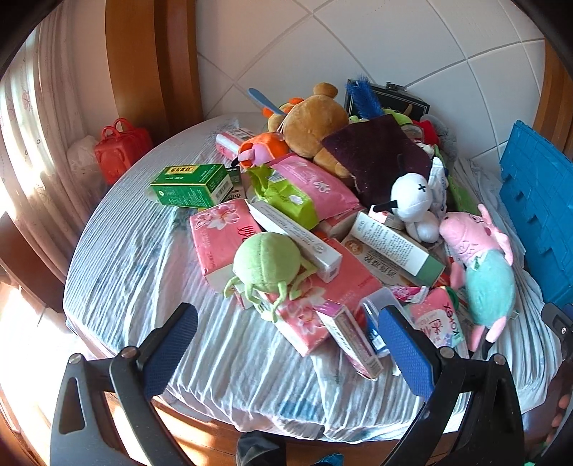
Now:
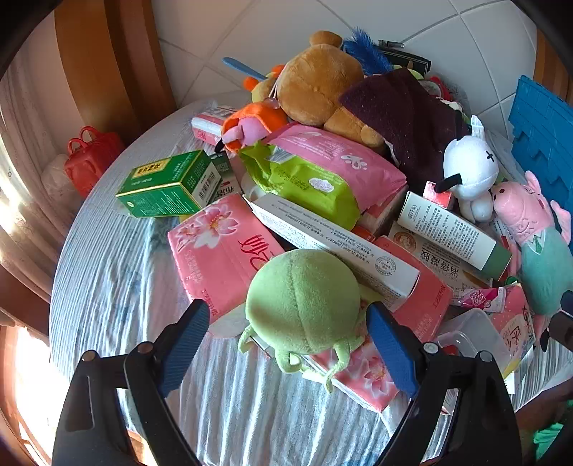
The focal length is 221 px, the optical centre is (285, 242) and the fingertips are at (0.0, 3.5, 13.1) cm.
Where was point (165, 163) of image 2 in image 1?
[194, 168]
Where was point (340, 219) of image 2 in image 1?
[302, 221]
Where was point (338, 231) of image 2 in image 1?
[297, 227]
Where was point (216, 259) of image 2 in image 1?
[221, 236]
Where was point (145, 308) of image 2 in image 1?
[161, 267]
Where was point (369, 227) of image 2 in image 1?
[326, 232]
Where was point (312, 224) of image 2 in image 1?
[282, 221]
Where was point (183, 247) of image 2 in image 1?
[200, 226]
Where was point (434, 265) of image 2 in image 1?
[374, 266]
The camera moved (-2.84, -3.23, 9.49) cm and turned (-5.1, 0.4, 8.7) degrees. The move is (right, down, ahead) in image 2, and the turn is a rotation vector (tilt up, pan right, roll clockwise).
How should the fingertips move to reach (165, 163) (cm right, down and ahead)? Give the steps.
In image 1: (194, 168)
Lens distortion: too large to triangulate
Estimated depth ≈ 22.4 cm
Right of the camera ≈ -14.3 cm
Down from the camera ≈ -9.5 cm
Offset = (right, down, depth) - fingertips = (-14.3, -9.5, 22.4) - (0.0, 3.5, 13.1) = (-14.3, -13.0, 9.3) cm
Between the fingers? no
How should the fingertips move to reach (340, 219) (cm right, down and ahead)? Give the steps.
In image 1: (302, 221)
Lens distortion: small
With the camera's turn undone = (302, 221) rotated by (5.1, -0.4, -8.7) degrees = (296, 199)
Parallax in x = 296 - 340 = -44 px
Pixels from centre = 296 - 285 = 11 px
Depth = (focal length · move right - pixels from centre · move ahead) / parallax = (221 · (-2.84) - 11 · 9.49) / (-44) = (-627.64 - 104.39) / (-44) = -732.03 / (-44) = 16.6 cm
Right of the camera = (x - centre x) · depth / focal length = (340 - 285) · 16.6 / 221 = 4.1 cm
Down from the camera = (y - centre y) · depth / focal length = (219 - 242) · 16.6 / 221 = -1.7 cm
Offset = (right, down, depth) - fingertips = (4.1, -1.7, 16.6) - (0.0, 3.5, 13.1) = (4.1, -5.2, 3.5) cm
Between the fingers? no
